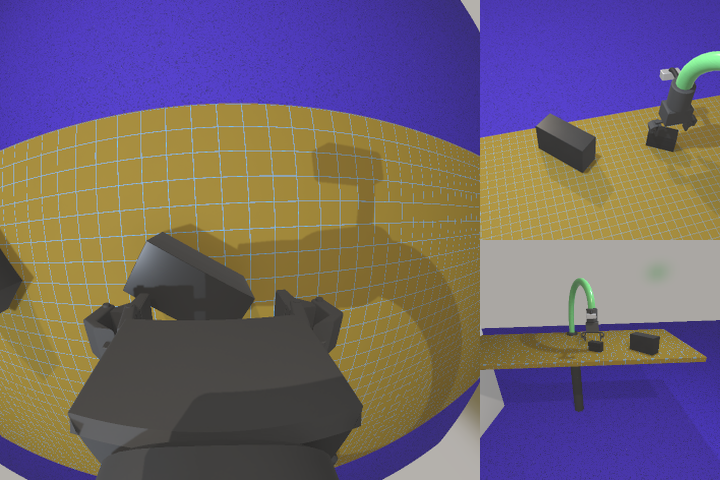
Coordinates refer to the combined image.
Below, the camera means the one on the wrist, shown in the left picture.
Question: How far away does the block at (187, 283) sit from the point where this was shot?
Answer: 5.9 inches

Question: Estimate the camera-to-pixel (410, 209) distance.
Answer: 9.2 inches

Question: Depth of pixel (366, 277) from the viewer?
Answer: 9.3 inches

